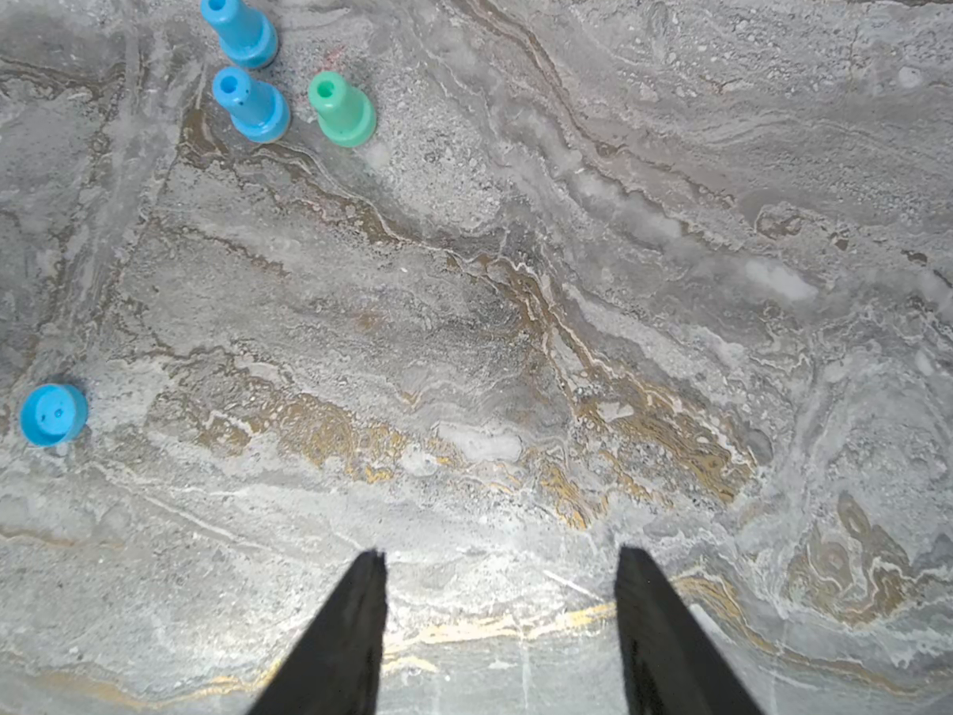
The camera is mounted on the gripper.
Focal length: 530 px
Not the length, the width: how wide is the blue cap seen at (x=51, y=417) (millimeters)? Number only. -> 31
